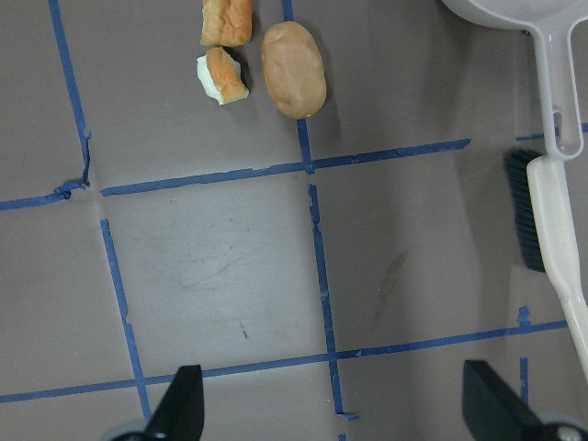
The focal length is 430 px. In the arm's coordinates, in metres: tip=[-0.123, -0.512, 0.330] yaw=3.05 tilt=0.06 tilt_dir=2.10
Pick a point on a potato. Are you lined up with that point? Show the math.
Potato: pixel (290, 55)
Going straight down, the gripper lands at: (299, 226)
Offset right in the picture ≈ -0.006 m
Offset up in the picture ≈ 0.173 m
Picture right, in the arm's axes = (cos(yaw), sin(yaw)) = (cos(3.05), sin(3.05)) = (-0.996, 0.091)
Picture up, in the arm's axes = (-sin(yaw), cos(yaw)) = (-0.091, -0.996)
Move = offset right * picture right + offset up * picture up = -0.006 * (-0.996, 0.091) + 0.173 * (-0.091, -0.996) = (-0.010, -0.173) m
Goal = tip + move = (-0.123, -0.512) + (-0.010, -0.173) = (-0.133, -0.685) m
Distance to move = sqrt((-0.010)^2 + (-0.173)^2) = 0.173 m
Lined up (within 0.02 m)? 0.173 >= 0.02, so no
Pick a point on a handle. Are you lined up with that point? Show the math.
Handle: pixel (564, 144)
Going straight down, the gripper lands at: (299, 226)
Offset right in the picture ≈ 0.247 m
Offset up in the picture ≈ 0.085 m
Picture right, in the arm's axes = (cos(yaw), sin(yaw)) = (cos(3.05), sin(3.05)) = (-0.996, 0.091)
Picture up, in the arm's axes = (-sin(yaw), cos(yaw)) = (-0.091, -0.996)
Move = offset right * picture right + offset up * picture up = 0.247 * (-0.996, 0.091) + 0.085 * (-0.091, -0.996) = (-0.254, -0.062) m
Goal = tip + move = (-0.123, -0.512) + (-0.254, -0.062) = (-0.377, -0.574) m
Distance to move = sqrt((-0.254)^2 + (-0.062)^2) = 0.261 m
Lined up (within 0.02 m)? 0.261 >= 0.02, so no
